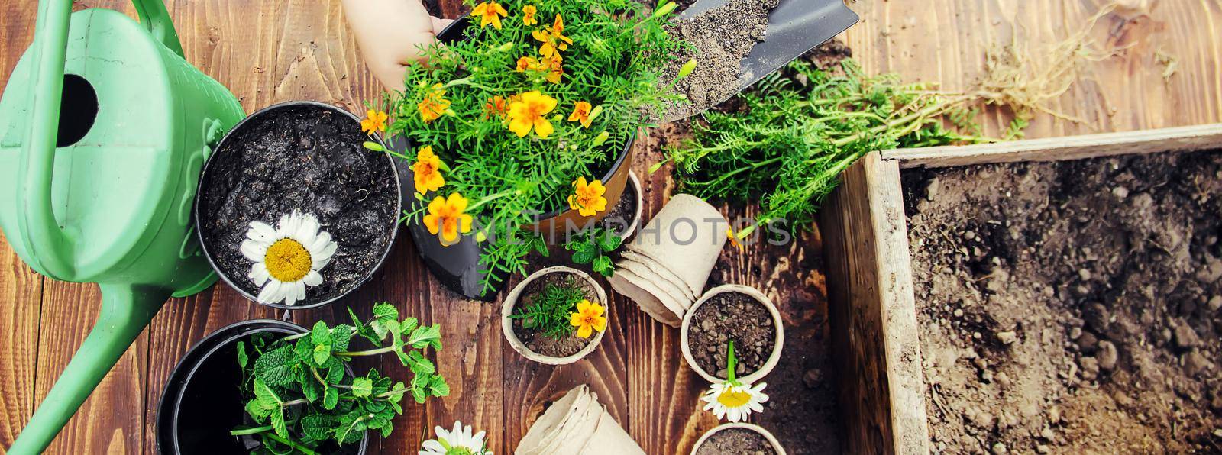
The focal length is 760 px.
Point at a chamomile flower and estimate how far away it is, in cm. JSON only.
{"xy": [287, 257], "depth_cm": 38.4}
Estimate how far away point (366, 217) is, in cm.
39.8
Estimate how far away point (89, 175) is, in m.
0.36
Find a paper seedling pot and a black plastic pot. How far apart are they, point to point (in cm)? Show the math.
Paper seedling pot: at (518, 295), depth ≈ 43.7 cm
Black plastic pot: at (468, 251), depth ≈ 44.1 cm
Offset in the image plane ≈ 3.9 cm
Depth offset = 44.1 - 43.7 = 0.4 cm
Distance = √(offset in the image plane² + depth offset²) = √(3.9² + 0.4²) = 3.9 cm
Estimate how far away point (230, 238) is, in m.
0.39
